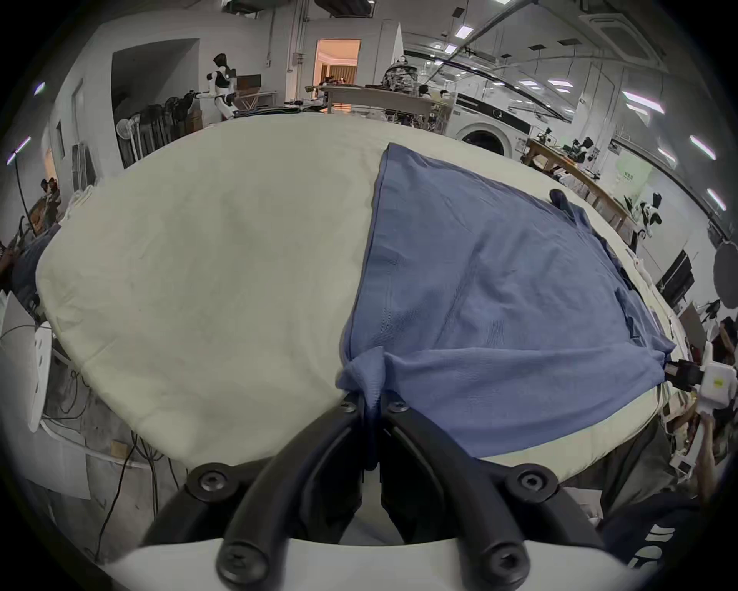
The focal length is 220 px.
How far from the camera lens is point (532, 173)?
694mm

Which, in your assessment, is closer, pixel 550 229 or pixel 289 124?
pixel 550 229

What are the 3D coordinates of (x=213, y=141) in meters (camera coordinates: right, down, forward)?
(-0.393, -0.392, 0.368)

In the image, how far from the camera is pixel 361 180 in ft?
0.842

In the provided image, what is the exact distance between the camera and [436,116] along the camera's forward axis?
1204mm

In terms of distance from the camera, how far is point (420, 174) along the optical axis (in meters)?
0.287

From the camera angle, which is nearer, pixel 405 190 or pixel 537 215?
pixel 405 190

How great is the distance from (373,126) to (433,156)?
0.329 meters

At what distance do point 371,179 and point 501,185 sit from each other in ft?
0.904

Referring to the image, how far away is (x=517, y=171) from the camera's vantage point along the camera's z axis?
1.928ft

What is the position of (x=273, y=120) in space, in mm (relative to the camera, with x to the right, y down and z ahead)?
(-315, -578, 524)

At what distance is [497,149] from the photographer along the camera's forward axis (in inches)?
45.84

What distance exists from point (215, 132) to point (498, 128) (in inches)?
62.76

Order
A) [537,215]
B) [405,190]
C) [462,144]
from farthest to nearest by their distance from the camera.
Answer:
[462,144]
[537,215]
[405,190]

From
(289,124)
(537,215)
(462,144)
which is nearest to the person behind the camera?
(537,215)

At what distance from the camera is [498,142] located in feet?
3.663

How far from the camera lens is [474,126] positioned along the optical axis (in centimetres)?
106.5

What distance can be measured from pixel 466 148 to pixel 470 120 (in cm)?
81.3

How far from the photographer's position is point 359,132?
1.487 ft

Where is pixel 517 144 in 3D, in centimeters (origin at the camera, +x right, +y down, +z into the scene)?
(104.5, -107.0, 106.6)

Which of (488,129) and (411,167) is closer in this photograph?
(411,167)

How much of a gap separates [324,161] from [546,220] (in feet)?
1.335

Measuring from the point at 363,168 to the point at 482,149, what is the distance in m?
0.859
